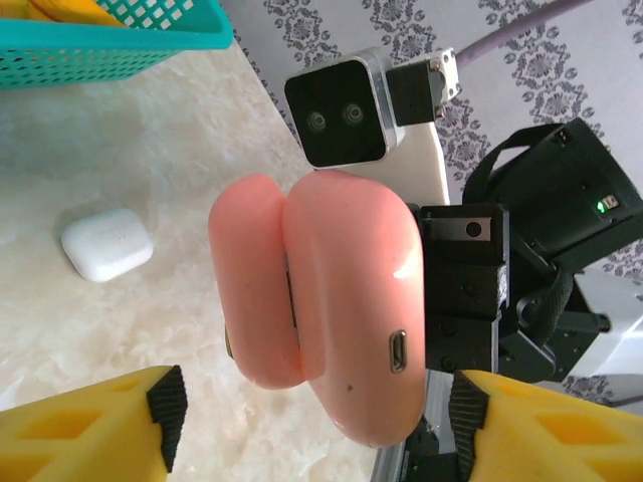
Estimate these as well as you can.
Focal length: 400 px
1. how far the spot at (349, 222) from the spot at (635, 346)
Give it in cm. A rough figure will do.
27
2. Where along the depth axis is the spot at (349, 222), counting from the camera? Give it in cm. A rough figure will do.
7
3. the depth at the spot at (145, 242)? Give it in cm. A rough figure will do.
29
